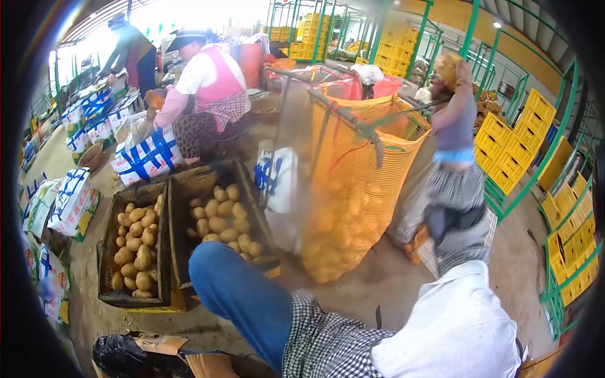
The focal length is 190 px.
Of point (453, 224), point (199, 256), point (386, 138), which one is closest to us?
point (453, 224)

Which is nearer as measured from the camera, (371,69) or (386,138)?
(386,138)

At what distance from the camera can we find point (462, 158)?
206 millimetres

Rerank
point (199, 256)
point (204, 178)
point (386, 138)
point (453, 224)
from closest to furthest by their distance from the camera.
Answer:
point (453, 224)
point (199, 256)
point (386, 138)
point (204, 178)

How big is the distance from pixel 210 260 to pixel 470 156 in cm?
48.6

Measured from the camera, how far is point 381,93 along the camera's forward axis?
843 millimetres

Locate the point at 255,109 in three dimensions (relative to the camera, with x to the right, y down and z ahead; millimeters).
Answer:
(-617, -831, 1852)

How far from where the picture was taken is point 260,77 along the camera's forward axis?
2335mm

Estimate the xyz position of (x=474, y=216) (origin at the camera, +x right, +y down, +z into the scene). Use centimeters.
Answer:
(24.5, 4.2, 21.8)

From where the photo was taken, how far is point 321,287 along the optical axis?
0.78 m

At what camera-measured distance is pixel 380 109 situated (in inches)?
23.89

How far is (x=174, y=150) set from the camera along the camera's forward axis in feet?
3.07

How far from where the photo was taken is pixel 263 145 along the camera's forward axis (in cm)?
146.5

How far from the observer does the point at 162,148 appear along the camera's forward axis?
83.0 centimetres

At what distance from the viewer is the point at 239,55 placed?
225.2 cm

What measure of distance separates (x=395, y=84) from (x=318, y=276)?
1060 millimetres

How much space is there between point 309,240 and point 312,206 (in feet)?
0.47

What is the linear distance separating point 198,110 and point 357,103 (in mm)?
978

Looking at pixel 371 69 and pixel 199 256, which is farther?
pixel 371 69

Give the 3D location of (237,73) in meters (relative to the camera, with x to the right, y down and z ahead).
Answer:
(-0.471, -0.710, 0.972)

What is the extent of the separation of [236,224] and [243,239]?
9.9cm

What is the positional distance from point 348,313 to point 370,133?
0.75 metres
